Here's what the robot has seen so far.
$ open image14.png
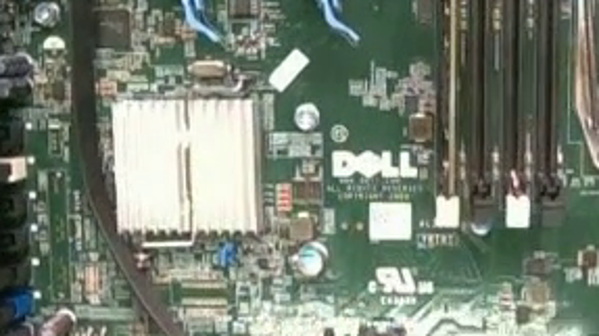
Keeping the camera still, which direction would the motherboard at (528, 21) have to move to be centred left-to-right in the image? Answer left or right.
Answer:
left
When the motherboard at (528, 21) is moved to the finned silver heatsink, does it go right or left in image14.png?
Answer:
left
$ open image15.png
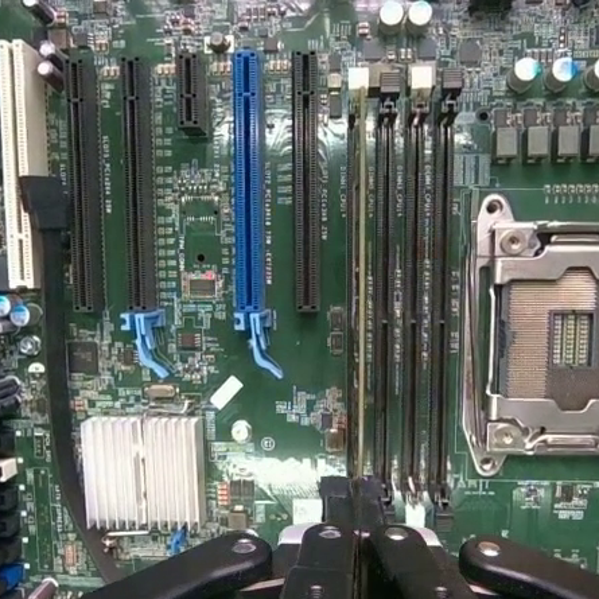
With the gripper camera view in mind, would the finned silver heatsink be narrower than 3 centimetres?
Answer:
No
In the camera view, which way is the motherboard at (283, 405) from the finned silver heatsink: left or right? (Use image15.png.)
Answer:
right
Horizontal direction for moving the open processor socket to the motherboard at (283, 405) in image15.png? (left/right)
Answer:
left
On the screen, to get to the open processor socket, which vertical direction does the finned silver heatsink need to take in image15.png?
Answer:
up
